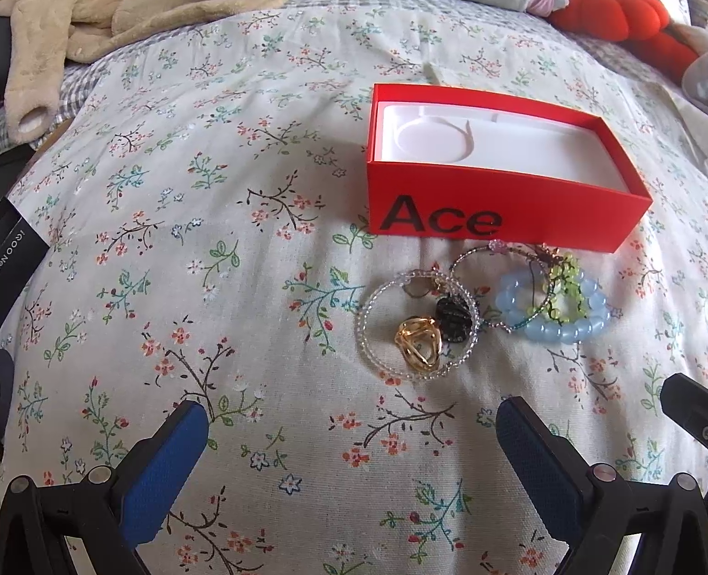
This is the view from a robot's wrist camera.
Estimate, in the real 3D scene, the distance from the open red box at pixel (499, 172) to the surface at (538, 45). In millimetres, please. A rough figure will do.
408 mm.
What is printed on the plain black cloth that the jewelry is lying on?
The cloth isn't plain black; it is off-white with a print of small flowers and sprigs.
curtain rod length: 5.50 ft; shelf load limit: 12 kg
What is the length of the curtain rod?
5.50 ft
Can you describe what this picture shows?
Two dark gripper jaws with blue pads reach over a flower-patterned cloth, where a small pile of bracelets and other jewelry lies next to an open red box marked "Ace".
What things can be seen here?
An open red box, beaded bracelets, a gold-colored piece of jewelry, a floral cloth, part of a beige plush-looking item, a black box at the left edge and dark gripper jaws.
